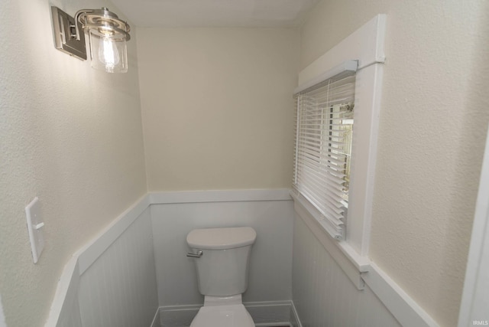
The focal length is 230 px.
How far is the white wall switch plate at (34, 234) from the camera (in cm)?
59.9
